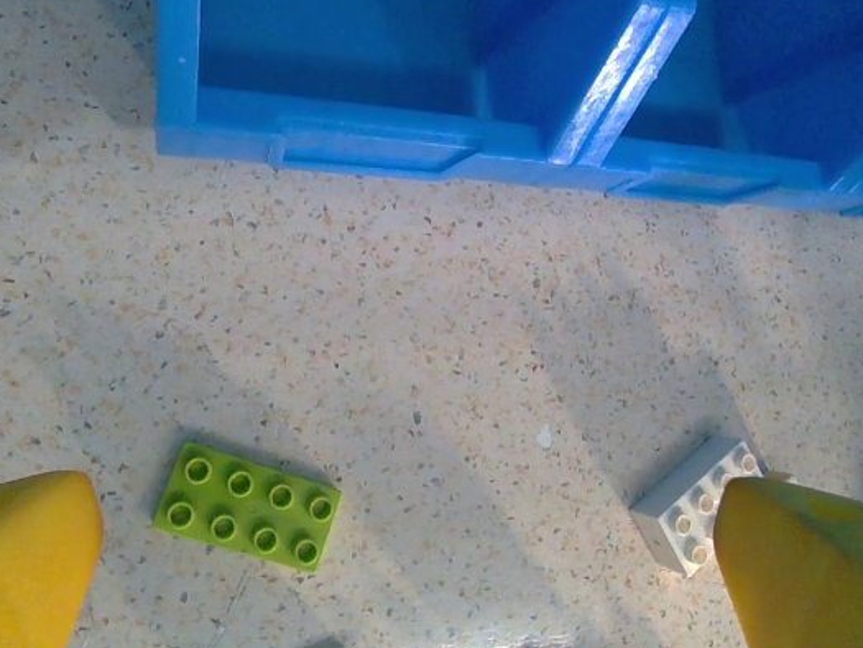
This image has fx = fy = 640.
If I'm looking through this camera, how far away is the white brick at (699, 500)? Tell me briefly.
Close to 28.8 centimetres.
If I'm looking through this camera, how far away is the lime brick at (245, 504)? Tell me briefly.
Close to 23.4 centimetres.
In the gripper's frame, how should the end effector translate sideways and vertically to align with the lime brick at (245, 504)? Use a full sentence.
It's 5.8 centimetres left and 10.9 centimetres down in the gripper's frame.
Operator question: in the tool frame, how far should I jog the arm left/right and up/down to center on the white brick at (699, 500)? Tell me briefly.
You'd move 13.4 centimetres right and 14.9 centimetres down.
